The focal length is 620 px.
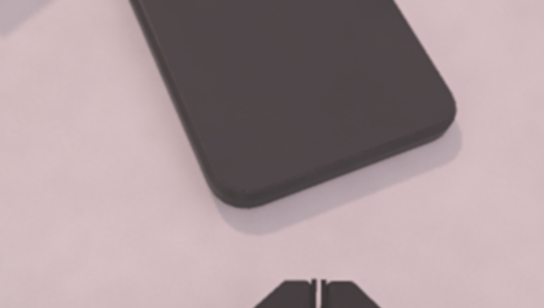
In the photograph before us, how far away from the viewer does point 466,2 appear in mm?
197

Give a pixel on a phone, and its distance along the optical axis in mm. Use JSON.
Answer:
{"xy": [255, 3], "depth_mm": 177}

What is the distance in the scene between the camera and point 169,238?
0.15 metres

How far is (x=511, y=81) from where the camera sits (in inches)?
7.26

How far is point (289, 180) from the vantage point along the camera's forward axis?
153mm

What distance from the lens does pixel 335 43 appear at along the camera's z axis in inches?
6.83
